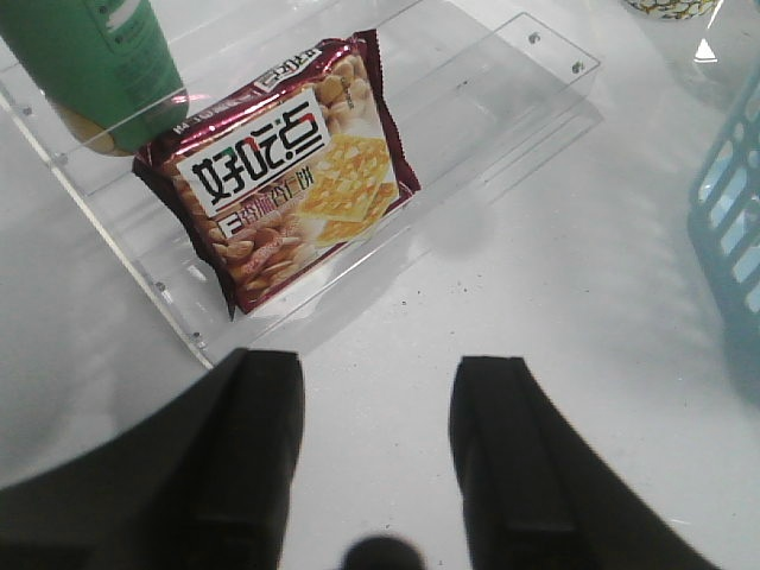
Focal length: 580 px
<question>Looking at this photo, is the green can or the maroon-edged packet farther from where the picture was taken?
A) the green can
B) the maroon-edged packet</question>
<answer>B</answer>
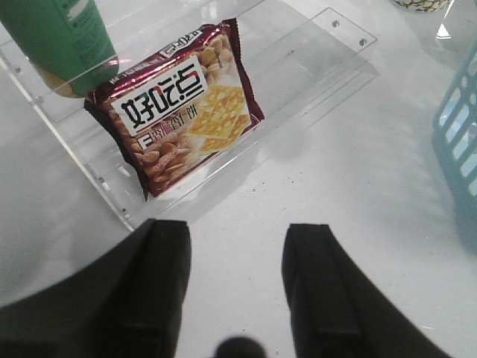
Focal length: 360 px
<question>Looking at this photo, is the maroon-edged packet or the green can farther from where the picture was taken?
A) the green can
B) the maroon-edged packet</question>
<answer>B</answer>
